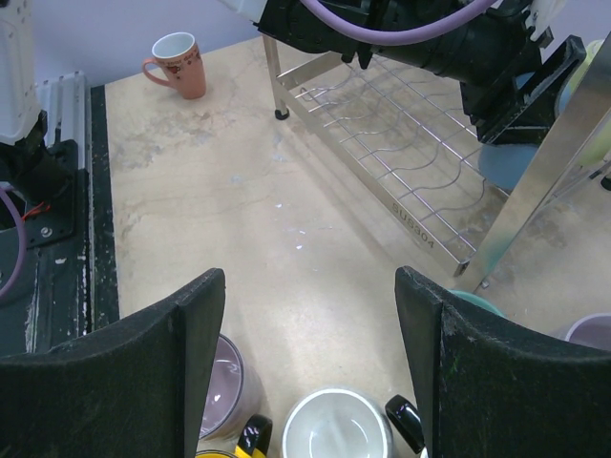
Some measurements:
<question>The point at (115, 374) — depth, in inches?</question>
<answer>2.7 in from the camera.</answer>
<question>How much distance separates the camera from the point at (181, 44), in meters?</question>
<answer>Estimated at 0.596 m.</answer>
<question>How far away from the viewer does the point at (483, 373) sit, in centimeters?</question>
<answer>I'd say 7.3 cm.</answer>
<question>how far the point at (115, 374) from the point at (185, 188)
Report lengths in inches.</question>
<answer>Just about 19.9 in.</answer>
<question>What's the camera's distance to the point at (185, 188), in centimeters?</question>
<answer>54.2 cm, roughly.</answer>
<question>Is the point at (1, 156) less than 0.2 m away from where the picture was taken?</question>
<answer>No</answer>
